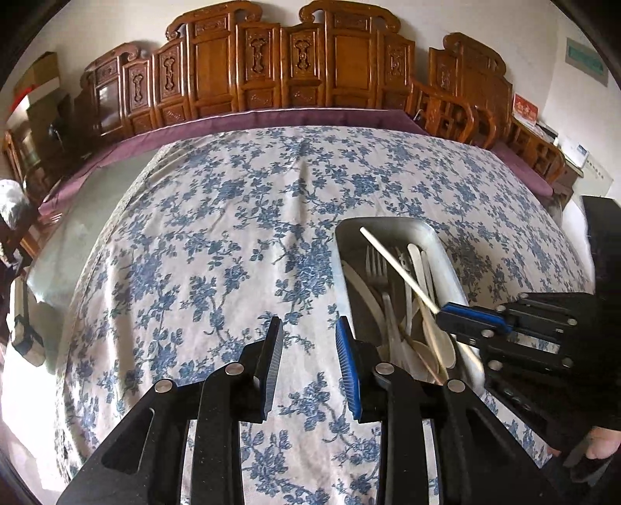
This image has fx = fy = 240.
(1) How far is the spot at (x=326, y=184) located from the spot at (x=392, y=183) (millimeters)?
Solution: 124 millimeters.
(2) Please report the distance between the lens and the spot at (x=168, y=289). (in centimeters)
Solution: 26 centimeters.
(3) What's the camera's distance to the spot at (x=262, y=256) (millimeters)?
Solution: 292 millimeters.
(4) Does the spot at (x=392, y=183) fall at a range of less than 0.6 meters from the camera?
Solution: Yes.
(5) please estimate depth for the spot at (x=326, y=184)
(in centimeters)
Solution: 39 centimeters.
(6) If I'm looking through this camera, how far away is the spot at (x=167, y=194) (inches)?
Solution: 15 inches.
